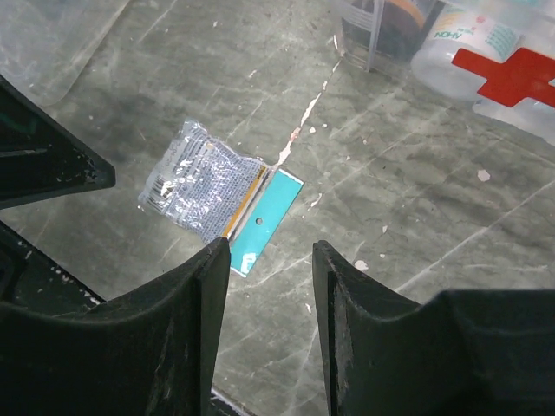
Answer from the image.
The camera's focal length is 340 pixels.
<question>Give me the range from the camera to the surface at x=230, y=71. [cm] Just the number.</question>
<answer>24.1</answer>
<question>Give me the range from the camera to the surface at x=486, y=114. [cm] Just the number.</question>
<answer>20.4</answer>
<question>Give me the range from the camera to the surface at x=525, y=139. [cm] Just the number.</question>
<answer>20.5</answer>
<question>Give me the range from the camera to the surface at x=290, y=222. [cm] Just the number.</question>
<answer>23.5</answer>
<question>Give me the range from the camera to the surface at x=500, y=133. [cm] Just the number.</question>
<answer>20.8</answer>
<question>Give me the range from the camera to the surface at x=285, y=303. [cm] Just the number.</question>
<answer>23.7</answer>
